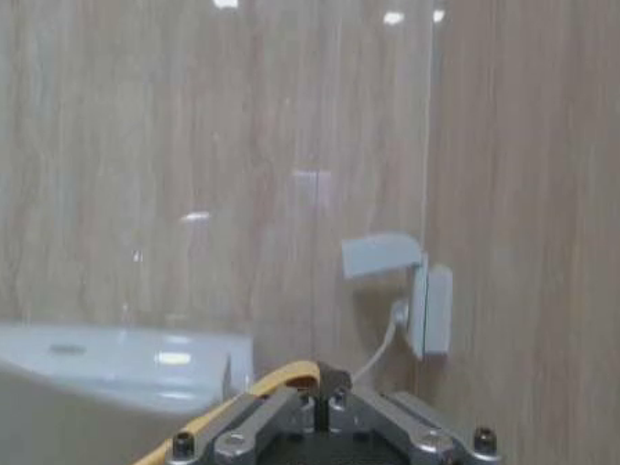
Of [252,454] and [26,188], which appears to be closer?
[252,454]

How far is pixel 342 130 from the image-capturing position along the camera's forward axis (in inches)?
31.11

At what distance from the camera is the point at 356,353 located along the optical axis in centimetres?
77.7

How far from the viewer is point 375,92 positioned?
79.2 centimetres

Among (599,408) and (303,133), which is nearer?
(599,408)

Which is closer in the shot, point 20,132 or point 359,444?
point 359,444

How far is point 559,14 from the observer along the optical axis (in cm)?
40.9

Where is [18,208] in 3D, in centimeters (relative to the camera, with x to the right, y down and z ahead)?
(-49.9, -3.1, 75.5)

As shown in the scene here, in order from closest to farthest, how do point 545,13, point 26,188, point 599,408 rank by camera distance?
point 599,408 → point 545,13 → point 26,188

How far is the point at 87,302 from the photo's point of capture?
75.6cm

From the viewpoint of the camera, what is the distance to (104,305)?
0.758 metres

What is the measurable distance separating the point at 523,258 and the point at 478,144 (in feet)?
0.545

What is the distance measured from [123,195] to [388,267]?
1.505 ft

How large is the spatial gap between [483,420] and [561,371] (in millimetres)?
148

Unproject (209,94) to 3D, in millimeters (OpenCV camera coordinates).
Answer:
(-177, -181, 785)

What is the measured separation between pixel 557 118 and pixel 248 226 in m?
0.505

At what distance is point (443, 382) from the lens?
0.625 meters

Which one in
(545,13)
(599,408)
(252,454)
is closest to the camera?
(252,454)

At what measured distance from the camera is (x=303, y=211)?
78.4 centimetres

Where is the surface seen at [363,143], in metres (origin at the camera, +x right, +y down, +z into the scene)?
(0.091, -0.118, 0.790)

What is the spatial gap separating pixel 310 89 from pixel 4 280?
1.896 ft

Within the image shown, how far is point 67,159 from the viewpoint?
0.764m

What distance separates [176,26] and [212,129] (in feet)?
0.490
